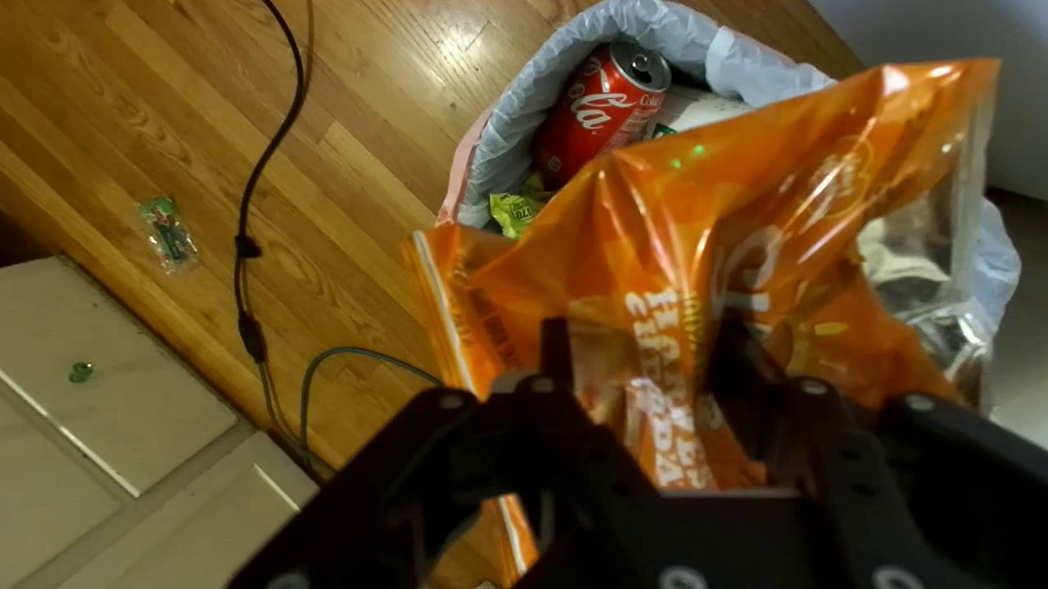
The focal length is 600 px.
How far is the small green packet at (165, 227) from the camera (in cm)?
108.2
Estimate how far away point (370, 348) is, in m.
1.112
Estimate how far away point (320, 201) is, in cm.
104.0
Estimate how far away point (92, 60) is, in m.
1.051
